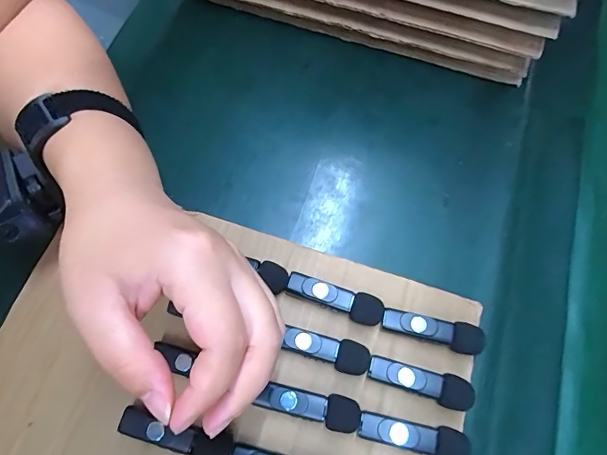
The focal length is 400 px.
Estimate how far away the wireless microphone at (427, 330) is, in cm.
26.3
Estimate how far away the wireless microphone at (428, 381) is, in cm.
25.0
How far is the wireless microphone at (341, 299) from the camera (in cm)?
26.9
